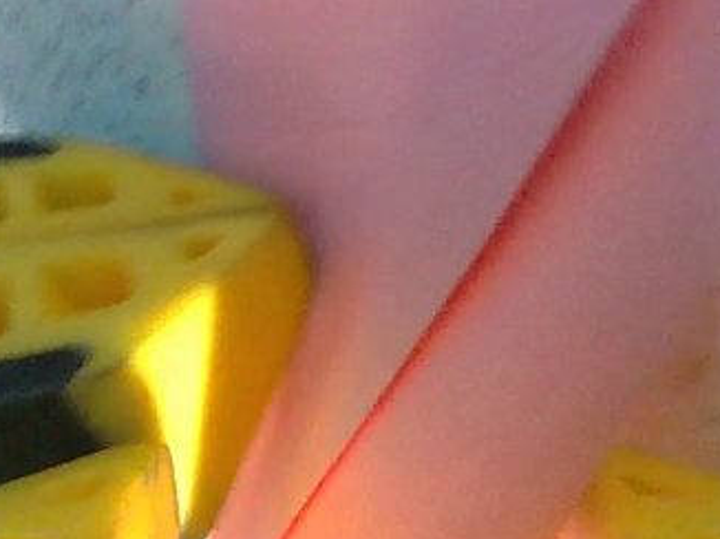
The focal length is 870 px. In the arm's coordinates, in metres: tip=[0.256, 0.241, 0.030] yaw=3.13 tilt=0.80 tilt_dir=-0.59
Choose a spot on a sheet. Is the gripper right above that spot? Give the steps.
Sheet: at (478, 69)
Going straight down, the gripper lands at: (461, 435)
Offset right in the picture ≈ 0.002 m
Offset up in the picture ≈ 0.046 m
Picture right, in the arm's axes = (cos(yaw), sin(yaw)) = (cos(3.13), sin(3.13)) = (-1.000, 0.012)
Picture up, in the arm's axes = (-sin(yaw), cos(yaw)) = (-0.012, -1.000)
Move = offset right * picture right + offset up * picture up = 0.002 * (-1.000, 0.012) + 0.046 * (-0.012, -1.000) = (-0.003, -0.046) m
Target = tip + move = (0.256, 0.241) + (-0.003, -0.046) = (0.253, 0.195) m
Length of the move = sqrt((-0.003)^2 + (-0.046)^2) = 0.046 m
Lined up (within 0.02 m)? 0.046 >= 0.02, so no
